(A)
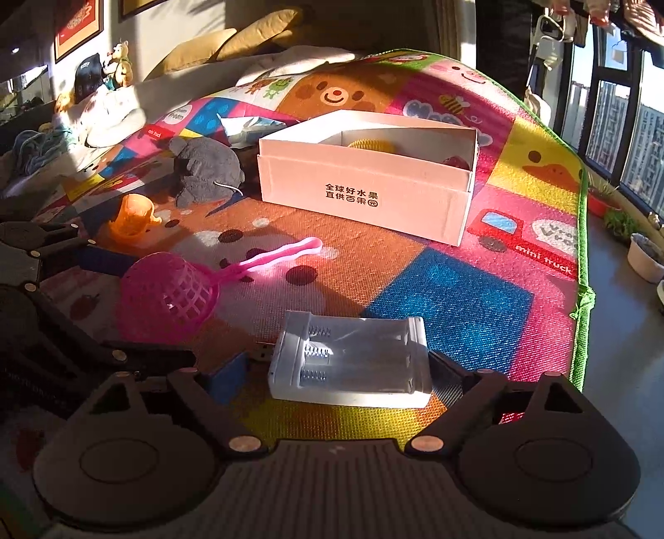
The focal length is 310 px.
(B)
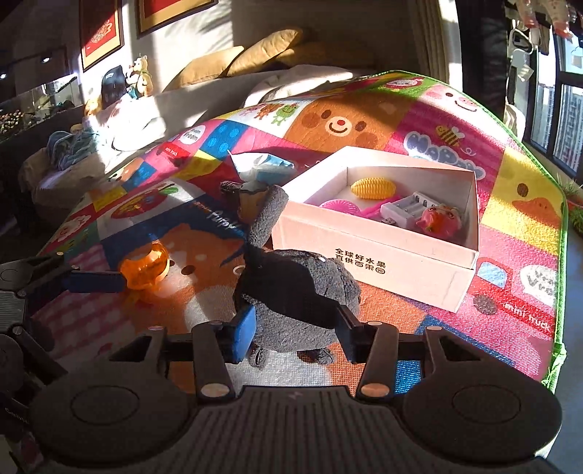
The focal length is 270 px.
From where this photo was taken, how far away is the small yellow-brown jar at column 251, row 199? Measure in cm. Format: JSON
{"value_cm": 33.7}
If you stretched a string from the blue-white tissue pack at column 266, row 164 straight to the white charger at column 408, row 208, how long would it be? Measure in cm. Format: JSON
{"value_cm": 20.1}
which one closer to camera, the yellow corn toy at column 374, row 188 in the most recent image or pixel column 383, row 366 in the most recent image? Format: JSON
{"value": "pixel column 383, row 366 in the most recent image"}
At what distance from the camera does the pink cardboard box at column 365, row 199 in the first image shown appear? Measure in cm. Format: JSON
{"value_cm": 25.5}
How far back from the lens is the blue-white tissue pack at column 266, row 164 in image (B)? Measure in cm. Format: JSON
{"value_cm": 35.9}
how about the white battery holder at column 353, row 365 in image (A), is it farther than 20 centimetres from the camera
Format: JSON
{"value": false}
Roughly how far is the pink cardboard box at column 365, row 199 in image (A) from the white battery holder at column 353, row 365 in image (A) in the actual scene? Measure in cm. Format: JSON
{"value_cm": 16.3}
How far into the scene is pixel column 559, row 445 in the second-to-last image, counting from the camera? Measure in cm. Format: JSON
{"value_cm": 4.5}
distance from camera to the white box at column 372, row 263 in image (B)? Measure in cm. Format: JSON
{"value_cm": 22.9}
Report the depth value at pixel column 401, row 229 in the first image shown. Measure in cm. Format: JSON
{"value_cm": 25.8}
